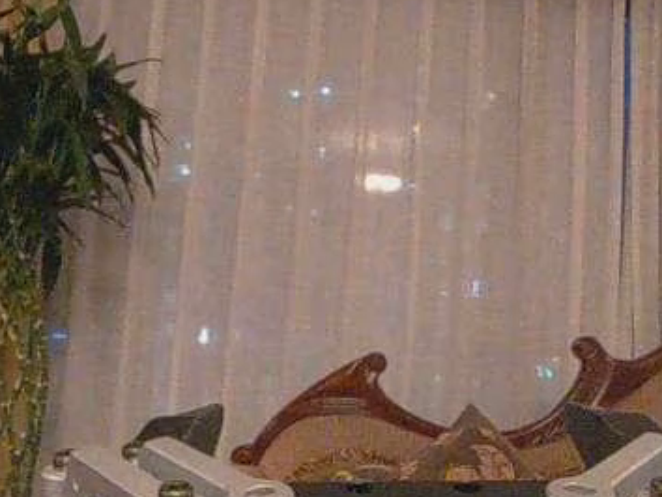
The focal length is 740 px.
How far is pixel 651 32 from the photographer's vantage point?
2.676 m

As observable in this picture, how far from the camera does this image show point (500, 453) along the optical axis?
5.308 feet

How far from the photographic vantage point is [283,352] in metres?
2.567

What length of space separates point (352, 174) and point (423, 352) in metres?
0.671

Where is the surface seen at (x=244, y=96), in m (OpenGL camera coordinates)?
(-0.309, 0.544, -2.651)

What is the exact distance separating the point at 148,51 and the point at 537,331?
169.3cm

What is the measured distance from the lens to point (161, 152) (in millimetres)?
2611

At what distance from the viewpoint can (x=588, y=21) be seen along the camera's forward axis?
2662mm

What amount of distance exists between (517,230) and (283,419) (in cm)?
114.4

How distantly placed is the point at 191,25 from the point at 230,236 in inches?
30.79

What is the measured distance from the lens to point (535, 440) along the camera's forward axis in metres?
1.917

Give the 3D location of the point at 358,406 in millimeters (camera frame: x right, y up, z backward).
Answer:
(71, -412, -1925)

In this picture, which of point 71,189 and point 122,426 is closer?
point 71,189

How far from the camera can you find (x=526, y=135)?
8.584ft

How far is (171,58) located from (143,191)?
19.58 inches

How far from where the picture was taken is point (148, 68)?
2.630 m

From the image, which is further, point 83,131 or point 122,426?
point 122,426

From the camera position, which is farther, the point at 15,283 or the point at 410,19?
the point at 410,19

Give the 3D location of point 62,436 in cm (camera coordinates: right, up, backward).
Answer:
(-90.0, -63.2, -250.6)

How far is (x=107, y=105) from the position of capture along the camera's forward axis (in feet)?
6.237

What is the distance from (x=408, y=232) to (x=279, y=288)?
49.2cm
